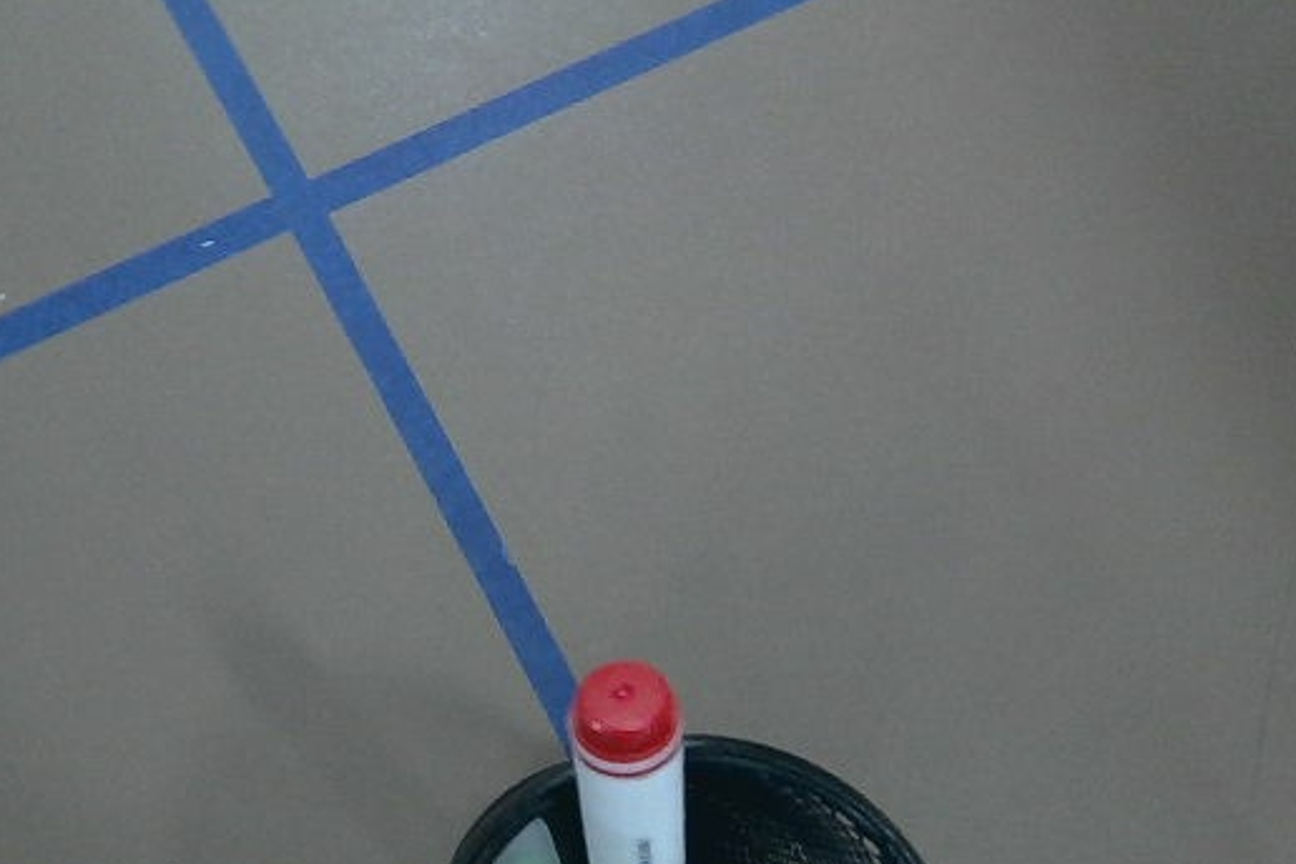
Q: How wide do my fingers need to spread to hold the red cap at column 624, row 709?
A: Roughly 1.4 centimeters.
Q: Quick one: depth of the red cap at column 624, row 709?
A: It's 15.4 centimeters away.
